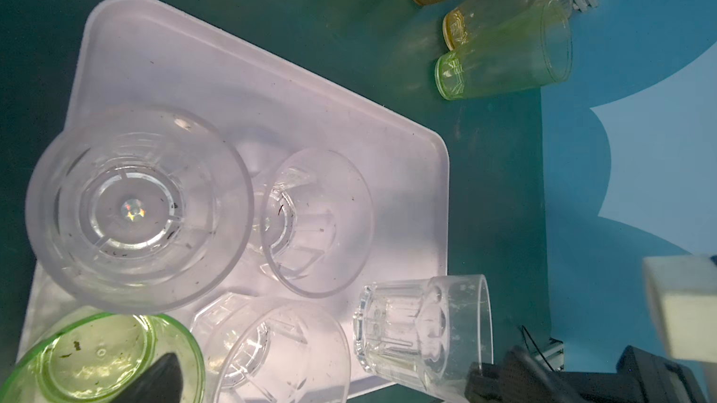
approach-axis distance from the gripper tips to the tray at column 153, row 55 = 17 cm.
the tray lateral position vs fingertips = 12 cm left.
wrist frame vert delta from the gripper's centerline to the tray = 6 cm up.
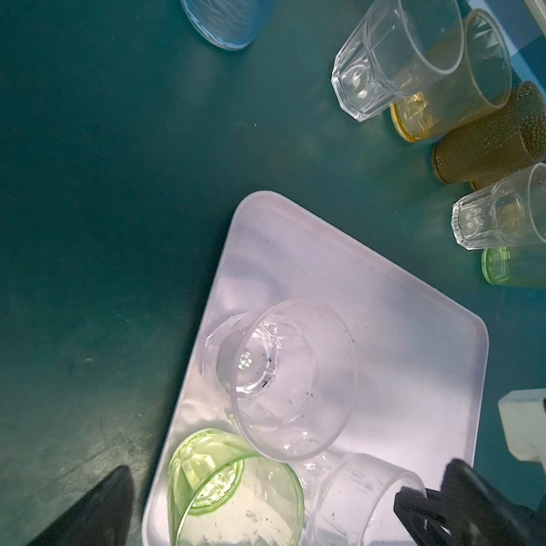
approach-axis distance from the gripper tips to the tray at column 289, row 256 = 19 cm.
